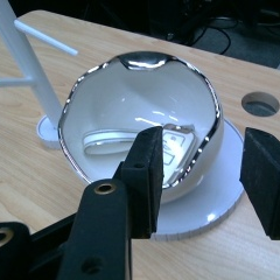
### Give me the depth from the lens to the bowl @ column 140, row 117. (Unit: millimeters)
263

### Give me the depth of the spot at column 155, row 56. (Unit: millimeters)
206

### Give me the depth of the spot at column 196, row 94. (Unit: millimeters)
219

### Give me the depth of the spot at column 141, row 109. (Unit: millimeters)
263

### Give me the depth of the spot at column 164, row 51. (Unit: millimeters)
427

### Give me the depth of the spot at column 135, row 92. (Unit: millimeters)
258

